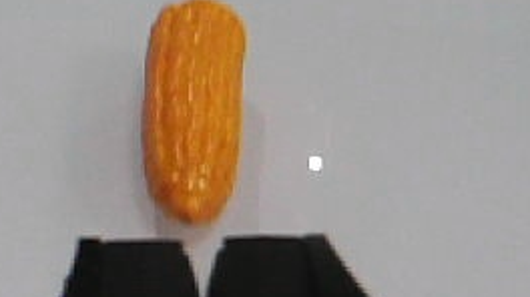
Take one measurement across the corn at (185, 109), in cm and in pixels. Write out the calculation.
True span ≈ 4.1 cm
Endpoints: (143, 107), (241, 113)
Span in the image = sqrt((241 - 143)^2 + (113 - 107)^2) = 98 px
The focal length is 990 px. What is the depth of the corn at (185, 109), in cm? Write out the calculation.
Distance = focal length * true span / span in the image = 990 * 4.1 / 98 = 41.4 cm
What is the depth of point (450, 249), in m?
0.390
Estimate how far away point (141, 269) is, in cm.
10.9
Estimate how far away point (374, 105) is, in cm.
47.8
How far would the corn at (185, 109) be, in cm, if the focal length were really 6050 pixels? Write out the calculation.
Distance = focal length * true span / span in the image = 6050 * 4.1 / 98 = 253.1 cm
